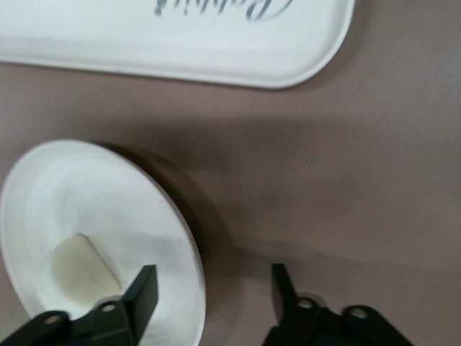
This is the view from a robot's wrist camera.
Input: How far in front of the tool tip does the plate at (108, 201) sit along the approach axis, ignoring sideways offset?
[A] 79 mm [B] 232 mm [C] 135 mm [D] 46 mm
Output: D
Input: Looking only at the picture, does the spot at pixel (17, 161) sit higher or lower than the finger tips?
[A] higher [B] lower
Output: A
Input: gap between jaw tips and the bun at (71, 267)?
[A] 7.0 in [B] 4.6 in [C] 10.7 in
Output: B
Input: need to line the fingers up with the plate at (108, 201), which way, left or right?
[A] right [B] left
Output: B
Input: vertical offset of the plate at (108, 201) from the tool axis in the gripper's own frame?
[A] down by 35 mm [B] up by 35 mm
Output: B
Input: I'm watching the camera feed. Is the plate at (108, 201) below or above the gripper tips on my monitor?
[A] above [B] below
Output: A
